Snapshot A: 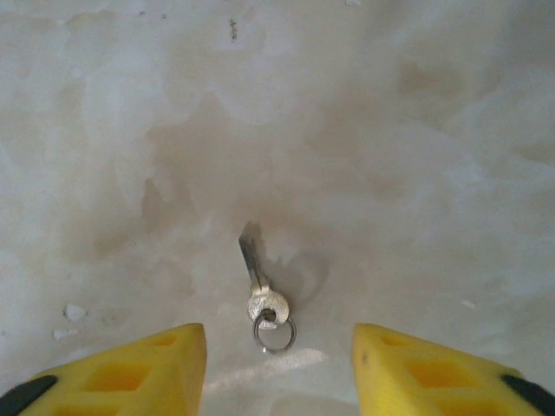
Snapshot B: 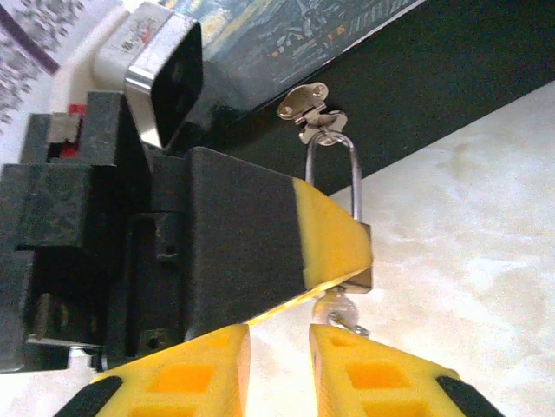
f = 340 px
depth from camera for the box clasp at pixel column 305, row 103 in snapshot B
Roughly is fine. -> 140mm
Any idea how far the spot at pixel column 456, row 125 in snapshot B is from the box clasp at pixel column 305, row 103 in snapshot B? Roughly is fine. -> 93mm
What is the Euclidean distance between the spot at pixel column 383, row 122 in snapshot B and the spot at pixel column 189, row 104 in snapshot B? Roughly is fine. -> 91mm
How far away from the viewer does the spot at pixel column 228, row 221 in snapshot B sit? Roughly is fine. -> 96mm
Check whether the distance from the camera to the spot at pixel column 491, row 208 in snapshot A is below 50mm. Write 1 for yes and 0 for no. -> 0
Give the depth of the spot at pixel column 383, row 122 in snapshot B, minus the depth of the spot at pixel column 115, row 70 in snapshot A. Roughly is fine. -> 41mm
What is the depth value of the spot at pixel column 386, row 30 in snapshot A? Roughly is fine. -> 109mm
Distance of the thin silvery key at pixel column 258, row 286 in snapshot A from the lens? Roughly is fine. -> 121mm
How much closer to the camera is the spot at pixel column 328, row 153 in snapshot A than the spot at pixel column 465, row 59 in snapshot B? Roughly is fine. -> 28mm
